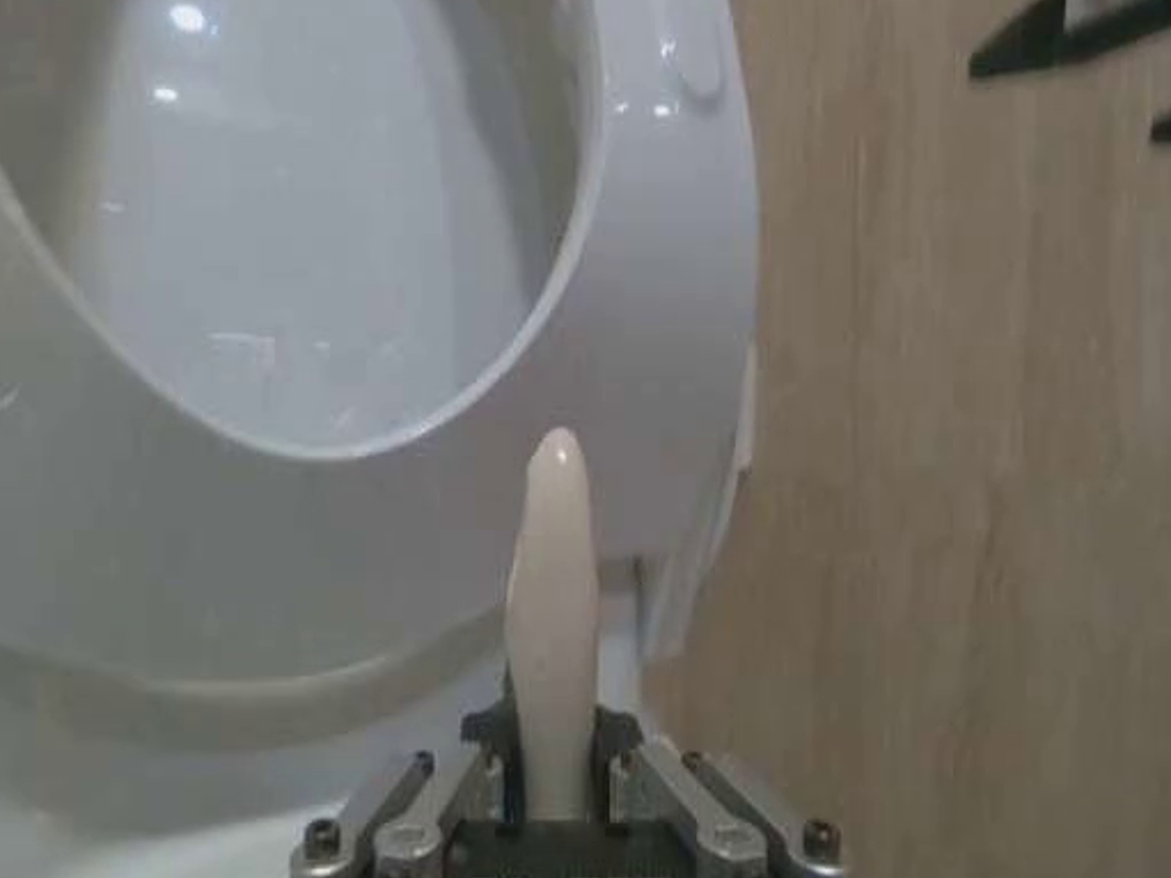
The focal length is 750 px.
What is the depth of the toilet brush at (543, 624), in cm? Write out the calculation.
True span: about 2.1 cm
Edges: (505, 624), (599, 624)
Span in pixels = 599 - 505 = 94 px
Depth = focal length * true span / span in pixels = 750 * 2.1 / 94 = 16.8 cm
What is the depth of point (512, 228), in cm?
35.2
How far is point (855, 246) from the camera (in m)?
0.64
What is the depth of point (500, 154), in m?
0.35
